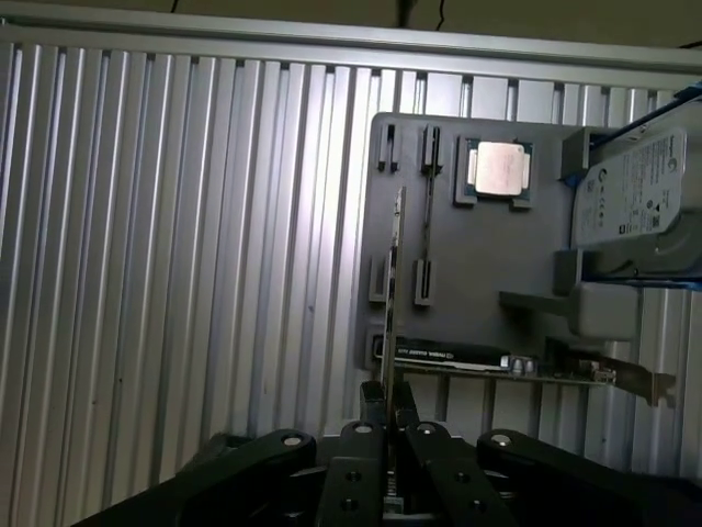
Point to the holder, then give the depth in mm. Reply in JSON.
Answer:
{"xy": [483, 276], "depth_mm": 359}

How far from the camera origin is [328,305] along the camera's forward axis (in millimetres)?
369

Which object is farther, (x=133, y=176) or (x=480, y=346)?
(x=133, y=176)

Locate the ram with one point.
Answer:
(392, 286)

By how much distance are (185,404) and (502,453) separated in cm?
32.9

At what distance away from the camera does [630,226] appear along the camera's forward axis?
279 mm

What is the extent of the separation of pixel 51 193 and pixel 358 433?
1.294 ft

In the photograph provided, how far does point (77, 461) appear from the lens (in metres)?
0.367

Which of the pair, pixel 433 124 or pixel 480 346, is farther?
pixel 433 124

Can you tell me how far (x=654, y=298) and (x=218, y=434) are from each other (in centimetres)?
38.4

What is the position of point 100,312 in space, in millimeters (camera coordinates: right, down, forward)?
(-217, 38, 373)

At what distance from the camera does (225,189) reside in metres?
0.379

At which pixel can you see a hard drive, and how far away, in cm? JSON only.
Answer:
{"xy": [642, 198], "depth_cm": 26.8}

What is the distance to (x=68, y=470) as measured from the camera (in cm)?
36.6

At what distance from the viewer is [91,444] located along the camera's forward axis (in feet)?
1.204

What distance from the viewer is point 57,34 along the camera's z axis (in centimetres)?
38.4

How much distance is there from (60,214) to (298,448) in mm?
382

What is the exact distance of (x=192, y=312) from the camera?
370mm

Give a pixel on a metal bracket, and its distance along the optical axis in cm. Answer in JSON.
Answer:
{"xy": [661, 389], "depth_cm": 23.6}

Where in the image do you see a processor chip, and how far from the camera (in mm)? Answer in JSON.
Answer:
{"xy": [499, 169], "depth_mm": 347}

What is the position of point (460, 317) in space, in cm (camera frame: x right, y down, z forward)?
(9.1, 4.1, 35.8)
